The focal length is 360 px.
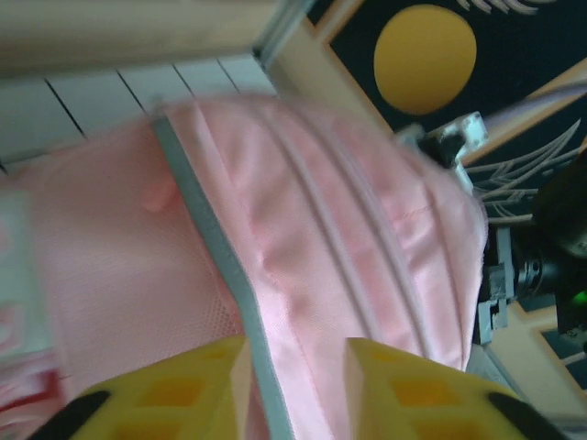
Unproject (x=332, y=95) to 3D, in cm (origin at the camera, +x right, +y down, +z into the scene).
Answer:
(8.6, -26.6, 76.2)

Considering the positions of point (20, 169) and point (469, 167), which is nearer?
point (20, 169)

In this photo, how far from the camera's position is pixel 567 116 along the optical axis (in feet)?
1.793

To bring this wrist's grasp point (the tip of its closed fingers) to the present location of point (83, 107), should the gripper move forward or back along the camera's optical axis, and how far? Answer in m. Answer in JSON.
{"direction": "forward", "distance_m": 0.394}

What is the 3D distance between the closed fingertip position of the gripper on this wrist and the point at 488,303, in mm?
161

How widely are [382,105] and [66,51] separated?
53.1cm

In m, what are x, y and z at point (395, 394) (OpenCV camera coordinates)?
(0.019, 0.031, 0.066)

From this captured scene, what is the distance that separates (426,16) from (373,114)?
18.7 cm

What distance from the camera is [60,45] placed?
478 mm

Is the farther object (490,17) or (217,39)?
(217,39)

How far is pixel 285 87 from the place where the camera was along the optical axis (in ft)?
2.649

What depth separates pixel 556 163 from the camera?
57.7cm

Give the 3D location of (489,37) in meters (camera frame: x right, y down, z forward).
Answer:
(0.311, -0.291, 0.565)

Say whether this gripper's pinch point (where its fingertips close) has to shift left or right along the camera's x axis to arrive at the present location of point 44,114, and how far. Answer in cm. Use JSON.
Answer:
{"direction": "left", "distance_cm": 31.4}

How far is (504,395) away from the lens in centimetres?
6.4

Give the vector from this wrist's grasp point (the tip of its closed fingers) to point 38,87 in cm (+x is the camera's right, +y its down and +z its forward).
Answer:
(-32.8, -20.8, 37.1)

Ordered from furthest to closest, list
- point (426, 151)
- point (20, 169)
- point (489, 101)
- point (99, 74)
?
point (489, 101) > point (99, 74) > point (20, 169) > point (426, 151)

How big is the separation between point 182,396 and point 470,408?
0.174 feet

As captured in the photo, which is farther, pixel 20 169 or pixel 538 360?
pixel 538 360

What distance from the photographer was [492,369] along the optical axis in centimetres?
74.9

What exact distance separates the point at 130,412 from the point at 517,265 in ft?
0.799

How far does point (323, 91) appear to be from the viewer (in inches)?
30.30

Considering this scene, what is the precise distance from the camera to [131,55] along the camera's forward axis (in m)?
0.566

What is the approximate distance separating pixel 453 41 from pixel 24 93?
0.636 meters

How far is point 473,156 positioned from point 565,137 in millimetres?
134

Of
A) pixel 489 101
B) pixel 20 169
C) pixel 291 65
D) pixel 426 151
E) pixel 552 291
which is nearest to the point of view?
pixel 426 151

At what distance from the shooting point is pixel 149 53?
588 millimetres
